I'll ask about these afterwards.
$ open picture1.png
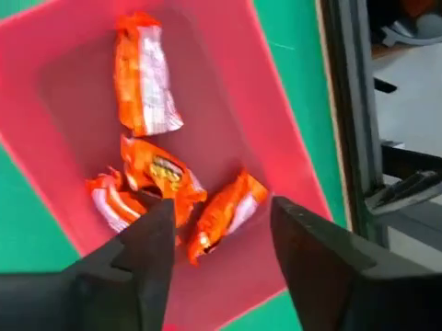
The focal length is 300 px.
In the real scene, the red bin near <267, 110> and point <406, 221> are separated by 0.180 m, point to point.
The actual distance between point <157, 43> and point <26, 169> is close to 0.097 m.
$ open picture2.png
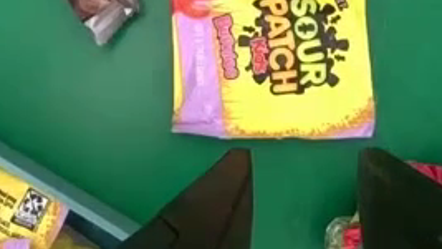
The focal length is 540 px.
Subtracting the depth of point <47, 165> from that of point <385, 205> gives -0.128 m.
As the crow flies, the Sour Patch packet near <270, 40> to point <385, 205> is 0.125 m.
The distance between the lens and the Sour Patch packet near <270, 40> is 0.202 m.
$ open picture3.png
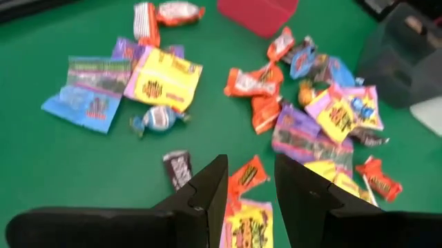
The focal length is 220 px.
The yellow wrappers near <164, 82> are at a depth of 0.282 m.
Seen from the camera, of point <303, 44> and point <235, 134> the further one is point <303, 44>.
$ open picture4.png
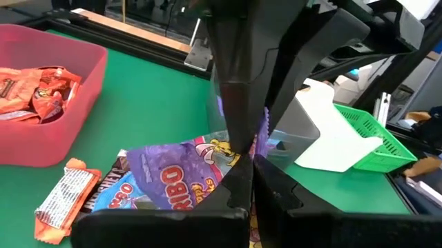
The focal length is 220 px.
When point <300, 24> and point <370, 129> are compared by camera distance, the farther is point <370, 129>.
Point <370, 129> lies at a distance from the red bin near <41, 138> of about 0.577 m.
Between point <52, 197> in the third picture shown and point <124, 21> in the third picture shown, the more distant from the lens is point <124, 21> in the third picture shown.
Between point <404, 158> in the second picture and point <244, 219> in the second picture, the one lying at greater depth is point <404, 158> in the second picture.
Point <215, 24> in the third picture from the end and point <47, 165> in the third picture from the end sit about 0.086 m from each other.
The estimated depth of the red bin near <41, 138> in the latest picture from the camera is 0.200 m.
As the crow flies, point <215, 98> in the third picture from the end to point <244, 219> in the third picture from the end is 0.116 m.
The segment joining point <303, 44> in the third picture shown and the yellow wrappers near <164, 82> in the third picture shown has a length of 0.275 m.
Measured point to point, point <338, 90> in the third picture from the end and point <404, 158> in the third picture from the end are 0.043 m apart.
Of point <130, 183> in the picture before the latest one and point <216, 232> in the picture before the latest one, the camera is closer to point <216, 232> in the picture before the latest one.
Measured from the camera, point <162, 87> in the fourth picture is 0.416 m away.
